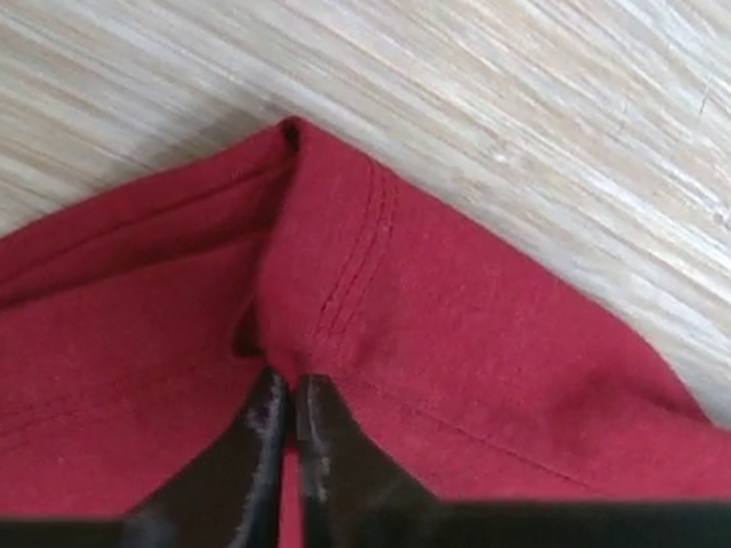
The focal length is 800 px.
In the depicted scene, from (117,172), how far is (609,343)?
129 millimetres

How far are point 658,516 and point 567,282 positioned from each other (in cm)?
17.4

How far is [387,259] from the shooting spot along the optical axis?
0.17 metres

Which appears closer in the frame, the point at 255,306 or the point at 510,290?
the point at 255,306

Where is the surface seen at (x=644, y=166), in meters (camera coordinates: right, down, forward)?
(0.070, -0.027, 0.207)

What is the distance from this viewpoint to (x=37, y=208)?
0.456ft

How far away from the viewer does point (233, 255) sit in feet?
0.50

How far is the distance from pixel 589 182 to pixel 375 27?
7.1 cm

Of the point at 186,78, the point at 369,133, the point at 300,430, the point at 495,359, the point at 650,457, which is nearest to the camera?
the point at 300,430

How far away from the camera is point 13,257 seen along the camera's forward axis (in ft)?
0.45

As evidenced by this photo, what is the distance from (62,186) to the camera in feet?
0.46

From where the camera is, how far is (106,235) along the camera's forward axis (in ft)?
0.47

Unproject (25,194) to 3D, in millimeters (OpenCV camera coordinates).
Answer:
(-60, -14, 138)

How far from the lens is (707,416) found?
24.8 cm

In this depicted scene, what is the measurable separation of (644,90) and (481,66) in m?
0.05

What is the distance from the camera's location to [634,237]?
8.37 inches

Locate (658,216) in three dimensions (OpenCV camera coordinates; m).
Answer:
(0.077, -0.015, 0.215)

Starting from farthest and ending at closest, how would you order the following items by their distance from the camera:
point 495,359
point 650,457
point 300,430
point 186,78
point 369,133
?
point 650,457 → point 495,359 → point 369,133 → point 186,78 → point 300,430

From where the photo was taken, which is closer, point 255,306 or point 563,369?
point 255,306

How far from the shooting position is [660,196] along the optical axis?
213 millimetres

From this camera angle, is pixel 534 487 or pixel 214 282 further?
pixel 534 487

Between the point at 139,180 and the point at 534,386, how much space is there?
0.11 meters

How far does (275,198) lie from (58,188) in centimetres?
4.0
